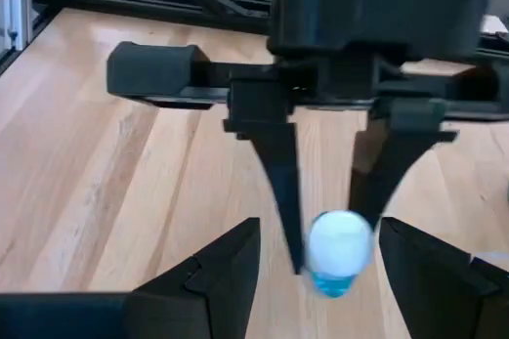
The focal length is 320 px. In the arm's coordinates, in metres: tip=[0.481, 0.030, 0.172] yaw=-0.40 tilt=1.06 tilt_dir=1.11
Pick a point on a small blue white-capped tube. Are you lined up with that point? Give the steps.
Small blue white-capped tube: pixel (341, 237)
Spot straight below the gripper: (320, 229)
Offset right in the image ≈ 0.007 m
Offset up in the image ≈ -0.003 m
Image right, in the arm's axes = (cos(yaw), sin(yaw)) = (cos(-0.40), sin(-0.40)) = (0.921, -0.389)
Image up, in the arm's axes = (-sin(yaw), cos(yaw)) = (0.389, 0.921)
Move = offset right × image right + offset up × image up = 0.007 × (0.921, -0.389) + (-0.003) × (0.389, 0.921) = (0.005, -0.005) m
Goal = tip + move = (0.481, 0.030) + (0.005, -0.005) = (0.486, 0.025) m
Length of the move = √(0.005² + (-0.005)²) = 0.007 m
Lined up (within 0.02 m)? 0.007 < 0.02, so yes
